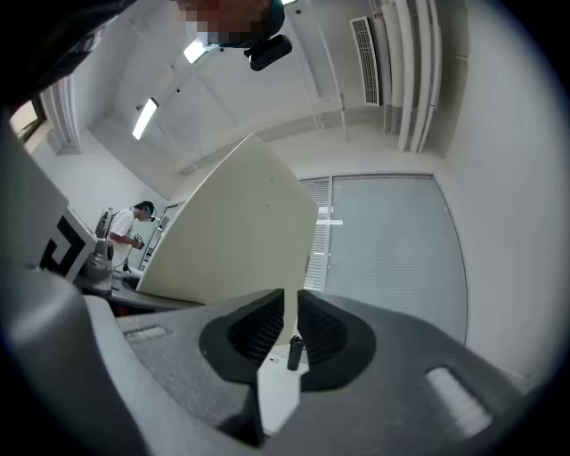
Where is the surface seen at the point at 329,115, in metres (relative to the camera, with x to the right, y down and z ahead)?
(0.698, -1.757, 1.754)

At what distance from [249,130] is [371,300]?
9.514 ft

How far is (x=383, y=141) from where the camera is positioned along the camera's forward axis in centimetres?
141.8

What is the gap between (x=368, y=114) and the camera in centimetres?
155.3

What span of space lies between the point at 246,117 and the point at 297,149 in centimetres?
120.8

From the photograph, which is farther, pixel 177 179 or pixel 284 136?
pixel 177 179

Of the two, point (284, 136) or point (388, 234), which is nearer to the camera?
point (388, 234)

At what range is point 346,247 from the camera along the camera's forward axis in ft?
3.254

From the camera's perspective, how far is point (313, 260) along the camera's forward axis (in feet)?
3.389

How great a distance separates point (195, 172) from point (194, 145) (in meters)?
0.990

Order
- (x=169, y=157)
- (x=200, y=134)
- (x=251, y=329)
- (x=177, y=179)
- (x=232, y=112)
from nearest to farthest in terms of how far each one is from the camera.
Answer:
(x=251, y=329) → (x=232, y=112) → (x=200, y=134) → (x=169, y=157) → (x=177, y=179)

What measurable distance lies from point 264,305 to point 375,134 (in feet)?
7.928

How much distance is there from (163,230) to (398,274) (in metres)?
4.229

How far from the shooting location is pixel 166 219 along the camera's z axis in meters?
2.855

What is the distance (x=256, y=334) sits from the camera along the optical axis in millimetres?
68

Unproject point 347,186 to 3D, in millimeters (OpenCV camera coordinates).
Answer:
(635, -388, 1276)

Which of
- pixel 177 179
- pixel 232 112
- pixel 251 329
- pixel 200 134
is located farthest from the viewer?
pixel 177 179

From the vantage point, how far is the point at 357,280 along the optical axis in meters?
0.840

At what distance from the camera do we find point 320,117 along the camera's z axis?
5.876 ft

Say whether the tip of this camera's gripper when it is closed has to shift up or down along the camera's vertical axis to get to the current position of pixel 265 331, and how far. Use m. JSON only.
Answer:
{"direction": "down", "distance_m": 0.020}

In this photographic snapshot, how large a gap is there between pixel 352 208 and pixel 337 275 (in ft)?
1.989

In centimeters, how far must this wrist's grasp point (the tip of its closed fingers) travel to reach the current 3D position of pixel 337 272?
95.3

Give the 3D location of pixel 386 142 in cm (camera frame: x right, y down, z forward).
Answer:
(134.4, -109.3, 138.5)

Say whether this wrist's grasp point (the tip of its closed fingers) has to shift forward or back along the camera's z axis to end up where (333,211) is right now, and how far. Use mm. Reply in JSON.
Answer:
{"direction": "forward", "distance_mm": 1093}

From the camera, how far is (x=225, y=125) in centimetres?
222.4

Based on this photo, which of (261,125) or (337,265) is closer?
(337,265)

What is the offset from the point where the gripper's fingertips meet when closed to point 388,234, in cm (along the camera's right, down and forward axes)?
(81.7, 2.7, 79.7)
